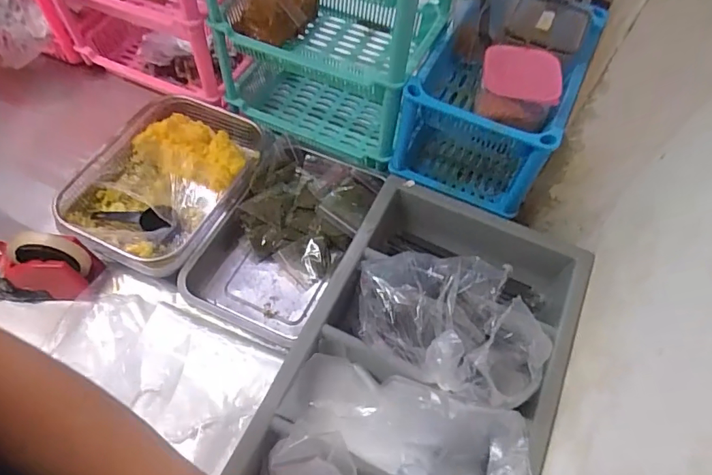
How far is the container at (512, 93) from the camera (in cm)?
62.2
